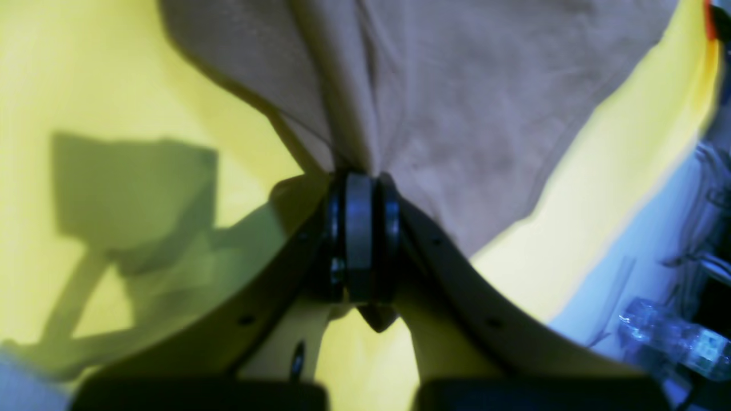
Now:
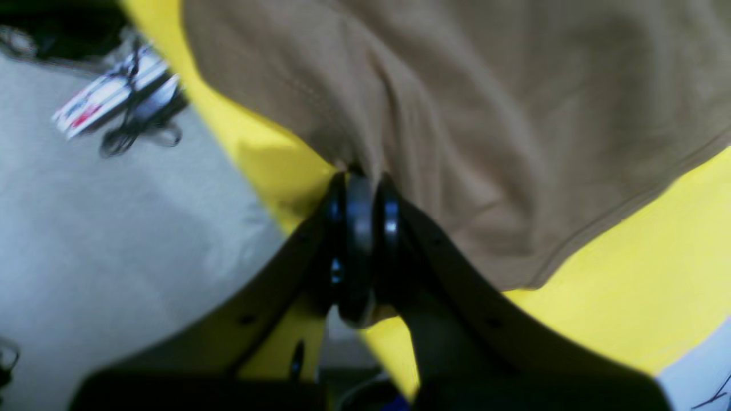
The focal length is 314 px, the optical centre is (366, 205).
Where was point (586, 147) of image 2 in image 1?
[428, 204]
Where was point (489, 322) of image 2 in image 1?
on the gripper
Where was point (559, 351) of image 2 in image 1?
on the gripper
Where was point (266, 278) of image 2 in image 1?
on the gripper
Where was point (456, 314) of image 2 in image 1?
on the gripper
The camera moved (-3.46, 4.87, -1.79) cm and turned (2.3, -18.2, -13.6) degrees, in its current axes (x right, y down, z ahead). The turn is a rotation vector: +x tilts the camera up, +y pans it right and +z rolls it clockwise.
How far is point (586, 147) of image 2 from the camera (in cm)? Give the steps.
Match in image 1: (428, 204)
Lens distortion: small
With the camera's turn undone = (428, 204) rotated by (-2.3, 18.2, 13.6) degrees = (538, 247)
Shift in y = 247 − 147 = 100 px
Pixels from centre = 247 − 205 = 42 px
Depth = (focal length × move down − pixels from centre × move ahead) / shift = (314 × 4.87 − 42 × (-1.79)) / 100 = (1529.18 − (-75.18)) / 100 = 1604.36 / 100 = 16.0 cm
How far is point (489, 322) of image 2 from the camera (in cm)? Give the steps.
Match in image 1: it moves with the camera, so can't triangulate
Estimated depth ≈ 5.7 cm
